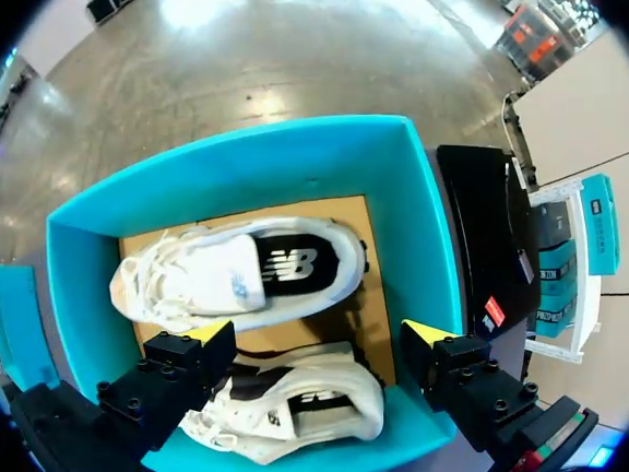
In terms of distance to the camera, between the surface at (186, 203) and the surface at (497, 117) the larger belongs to the surface at (497, 117).
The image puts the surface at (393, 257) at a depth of 0.23 m.
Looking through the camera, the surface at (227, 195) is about 0.21 m away.
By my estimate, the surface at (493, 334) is 0.27 m from the camera.
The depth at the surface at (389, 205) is 0.22 m.
